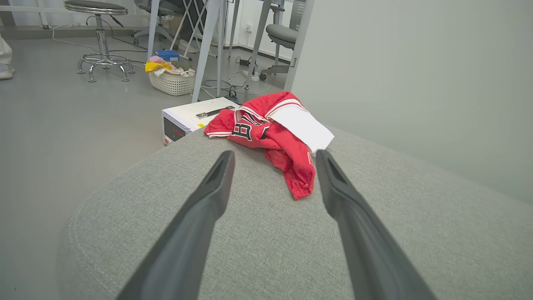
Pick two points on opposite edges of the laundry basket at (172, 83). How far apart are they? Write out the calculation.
Real size ~ 13.3 cm
Edge pixels: (172, 74), (173, 95)
Size in pixels = sqrt((173 - 172)**2 + (95 - 74)**2) = 21 px
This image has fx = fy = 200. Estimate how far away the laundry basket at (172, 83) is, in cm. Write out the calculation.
Depth = focal length * real size / size in pixels = 200 * 13.3 / 21 = 126.7 cm
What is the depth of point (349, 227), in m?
0.067
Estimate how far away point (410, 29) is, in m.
0.552
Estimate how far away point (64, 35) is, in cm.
204.2
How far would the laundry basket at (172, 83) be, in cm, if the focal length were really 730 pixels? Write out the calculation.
Depth = focal length * real size / size in pixels = 730 * 13.3 / 21 = 462.3 cm
